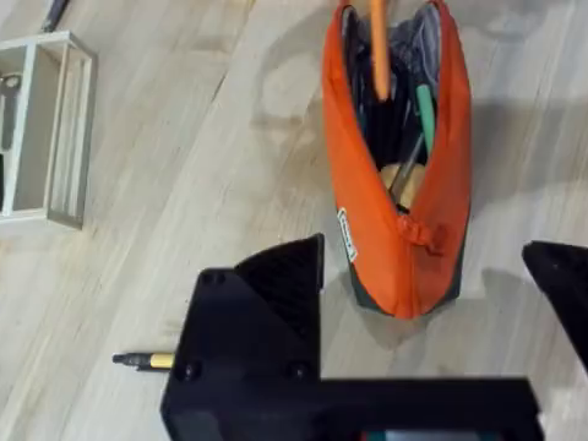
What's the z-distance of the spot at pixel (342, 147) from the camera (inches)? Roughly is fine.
11
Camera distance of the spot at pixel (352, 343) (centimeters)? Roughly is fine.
34
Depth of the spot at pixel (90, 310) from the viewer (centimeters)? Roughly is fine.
40
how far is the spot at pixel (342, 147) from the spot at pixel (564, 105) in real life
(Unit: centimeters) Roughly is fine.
21
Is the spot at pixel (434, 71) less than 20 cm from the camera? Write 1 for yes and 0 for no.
0
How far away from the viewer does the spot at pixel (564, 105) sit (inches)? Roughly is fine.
14
